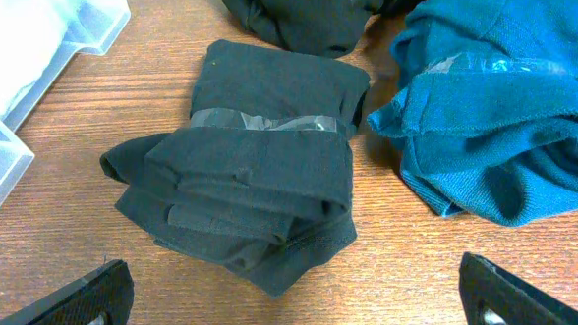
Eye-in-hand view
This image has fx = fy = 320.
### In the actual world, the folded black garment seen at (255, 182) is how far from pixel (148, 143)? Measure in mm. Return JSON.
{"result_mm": 69}

